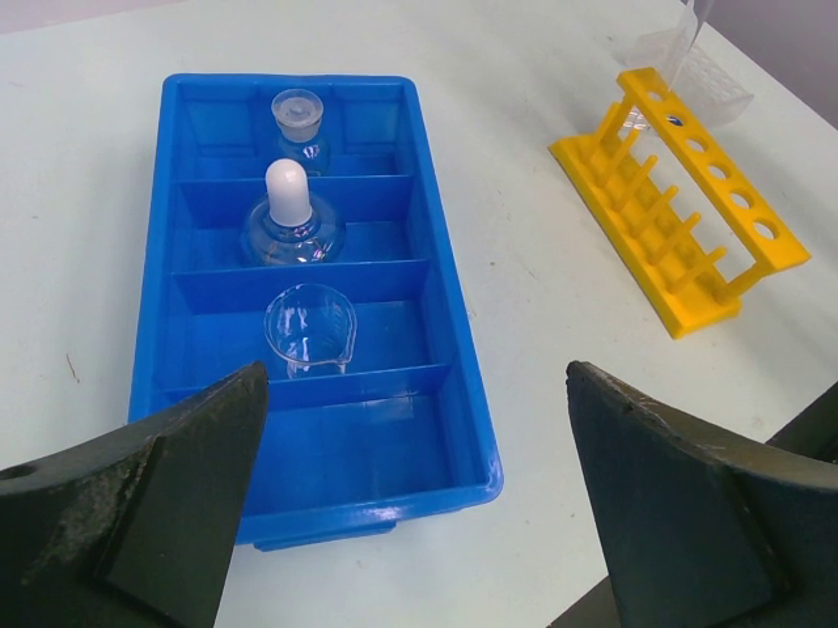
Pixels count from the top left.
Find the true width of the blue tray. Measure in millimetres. 198 millimetres
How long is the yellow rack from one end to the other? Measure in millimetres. 208 millimetres
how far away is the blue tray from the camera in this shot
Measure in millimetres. 359 millimetres
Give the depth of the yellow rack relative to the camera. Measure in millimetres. 459 millimetres
